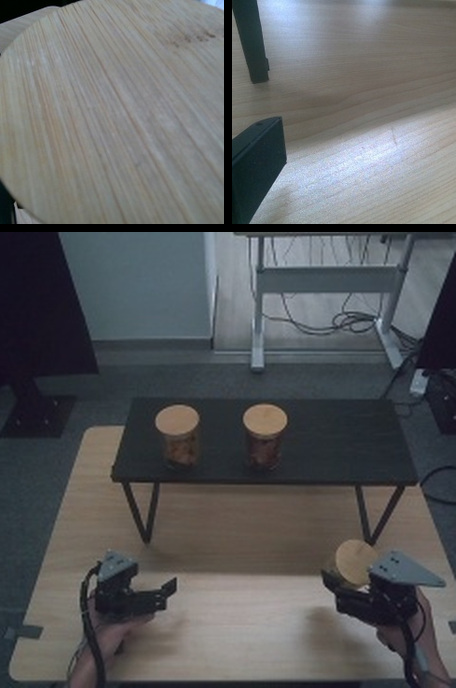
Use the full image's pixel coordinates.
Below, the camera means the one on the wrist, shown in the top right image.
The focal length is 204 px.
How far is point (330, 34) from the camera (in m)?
0.213
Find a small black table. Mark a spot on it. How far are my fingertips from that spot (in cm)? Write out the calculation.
Where the fingertips would meet: at (376, 125), depth ≈ 11.4 cm
Small black table: at (252, 42), depth ≈ 11.9 cm
Forward = object depth − fingertip depth = 11.9 − 11.4 = 0.5 cm
Right of the fingertips ≈ -7.3 cm
Down from the fingertips ≈ -4.9 cm
Distance = √(forward² + right² + down²) = √(0.5² + (-7.3)² + (-4.9)²) = 8.8 cm
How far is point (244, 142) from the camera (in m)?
0.069
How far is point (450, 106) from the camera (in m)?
0.191
